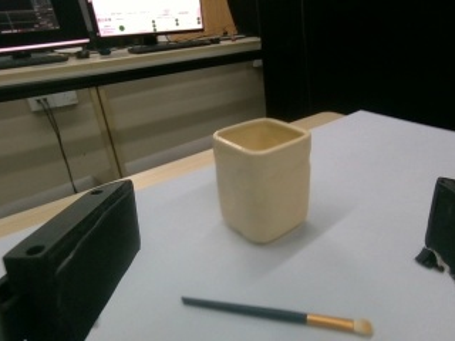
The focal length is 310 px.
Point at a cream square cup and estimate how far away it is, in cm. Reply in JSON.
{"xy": [263, 176], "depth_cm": 28.1}
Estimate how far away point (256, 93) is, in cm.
192.0
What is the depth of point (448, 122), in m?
1.073
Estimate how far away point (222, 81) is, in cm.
172.7
